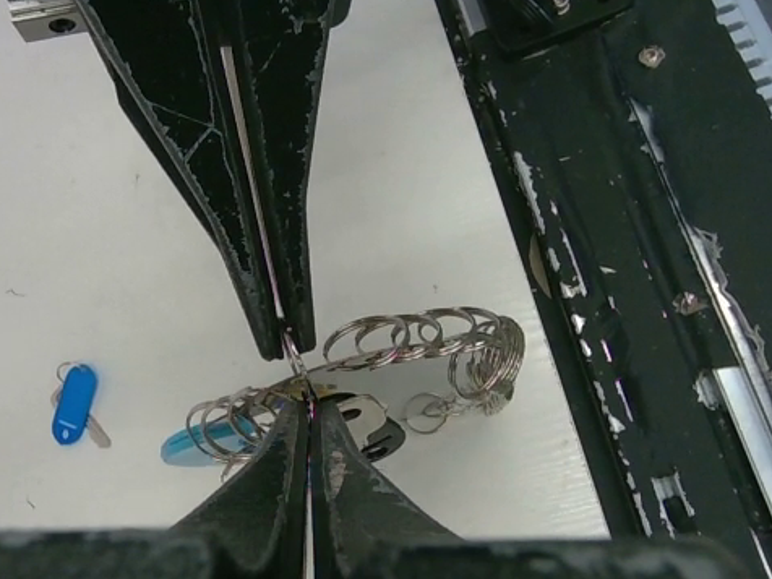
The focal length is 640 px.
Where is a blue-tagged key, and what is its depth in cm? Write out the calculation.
Pixel: (77, 390)
Edge pixels: (65, 442), (82, 365)
Apparent size = √((82 - 65)² + (442 - 365)²) = 79 px
Physical size ≈ 4.7 cm
Depth = focal length · physical size / apparent size = 640 · 4.7 / 79 = 38.1 cm
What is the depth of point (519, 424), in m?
0.296
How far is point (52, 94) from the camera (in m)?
0.443
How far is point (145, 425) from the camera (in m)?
0.359
